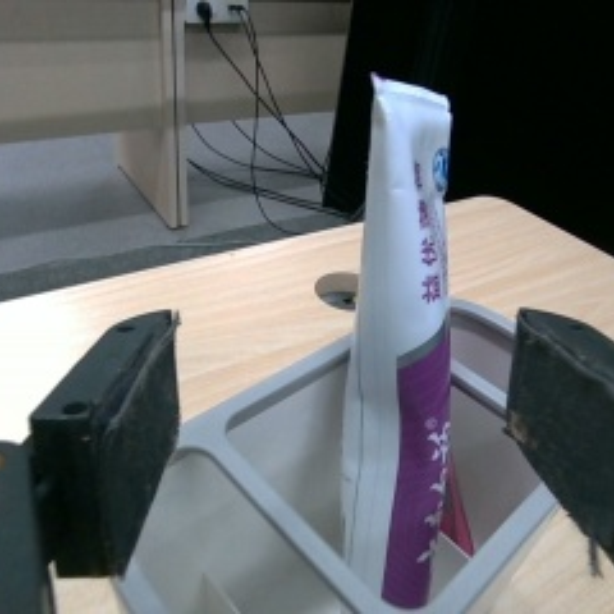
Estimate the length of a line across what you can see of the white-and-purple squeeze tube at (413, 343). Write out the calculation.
Actual span: about 2.7 cm
Opposite edges: (353, 341), (448, 345)
Apparent span = sqrt((448 - 353)^2 + (345 - 341)^2) = 95 px
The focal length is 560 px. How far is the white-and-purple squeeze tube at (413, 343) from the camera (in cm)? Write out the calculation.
Depth = focal length * actual span / apparent span = 560 * 2.7 / 95 = 15.9 cm
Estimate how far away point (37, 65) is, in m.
1.314
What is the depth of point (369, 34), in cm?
135.7
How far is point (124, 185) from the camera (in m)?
1.979
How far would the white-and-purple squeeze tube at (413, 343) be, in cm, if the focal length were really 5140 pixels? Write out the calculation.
Depth = focal length * actual span / apparent span = 5140 * 2.7 / 95 = 146.1 cm
